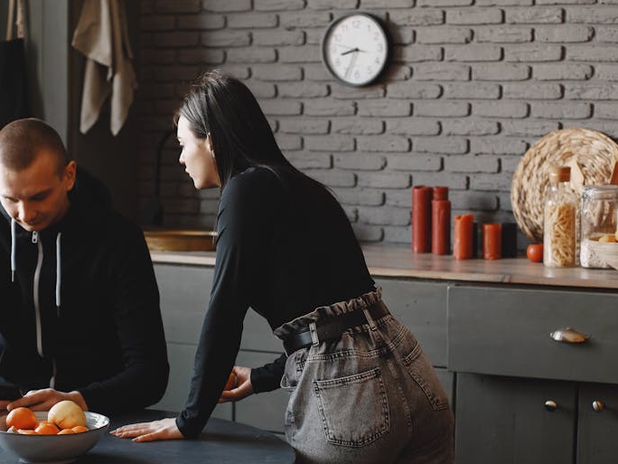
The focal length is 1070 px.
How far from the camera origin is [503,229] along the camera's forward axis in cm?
355

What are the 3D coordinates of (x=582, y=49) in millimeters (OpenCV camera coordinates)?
(940, -627, 3706)

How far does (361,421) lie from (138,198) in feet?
8.10

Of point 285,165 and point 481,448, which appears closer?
point 285,165

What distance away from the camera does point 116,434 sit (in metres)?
2.18

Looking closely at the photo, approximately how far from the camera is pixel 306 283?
214 centimetres

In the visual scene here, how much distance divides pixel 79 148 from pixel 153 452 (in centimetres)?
208

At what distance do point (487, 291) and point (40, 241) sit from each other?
4.27 feet

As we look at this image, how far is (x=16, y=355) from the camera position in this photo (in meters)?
2.50

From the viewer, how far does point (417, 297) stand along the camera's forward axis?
10.5ft

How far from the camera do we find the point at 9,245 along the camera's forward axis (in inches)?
98.0

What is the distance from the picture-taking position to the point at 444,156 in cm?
390

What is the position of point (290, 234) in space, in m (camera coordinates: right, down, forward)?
(-0.04, 0.01, 2.12)

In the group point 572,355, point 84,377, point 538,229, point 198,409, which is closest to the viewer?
point 198,409

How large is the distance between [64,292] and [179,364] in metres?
1.08

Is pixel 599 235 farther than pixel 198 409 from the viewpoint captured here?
Yes

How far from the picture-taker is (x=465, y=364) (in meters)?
3.11

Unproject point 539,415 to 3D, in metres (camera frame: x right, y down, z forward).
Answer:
(0.67, 0.53, 3.09)

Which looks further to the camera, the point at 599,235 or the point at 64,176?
the point at 599,235

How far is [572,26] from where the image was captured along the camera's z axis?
3.71m

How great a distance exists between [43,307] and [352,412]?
813 millimetres

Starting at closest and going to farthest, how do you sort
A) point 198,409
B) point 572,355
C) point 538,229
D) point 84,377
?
point 198,409
point 84,377
point 572,355
point 538,229

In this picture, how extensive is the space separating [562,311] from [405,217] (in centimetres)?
107
